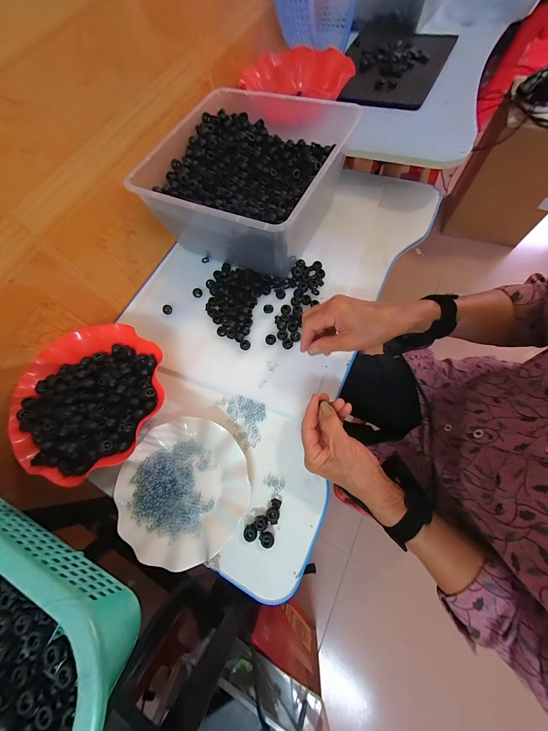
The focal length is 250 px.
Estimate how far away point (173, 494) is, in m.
0.336
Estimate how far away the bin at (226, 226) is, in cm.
46.1
